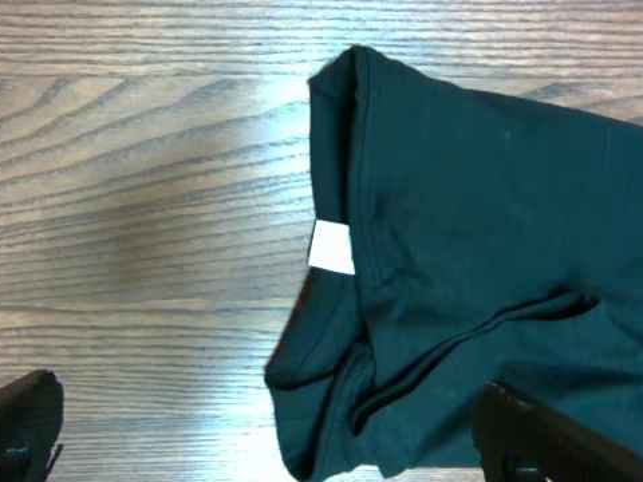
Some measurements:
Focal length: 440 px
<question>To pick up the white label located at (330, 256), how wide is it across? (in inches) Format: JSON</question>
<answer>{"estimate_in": 0.8}</answer>
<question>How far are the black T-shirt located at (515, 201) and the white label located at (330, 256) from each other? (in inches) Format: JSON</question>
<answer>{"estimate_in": 4.3}</answer>
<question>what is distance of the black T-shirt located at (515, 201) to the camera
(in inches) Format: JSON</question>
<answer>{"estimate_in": 9.6}</answer>
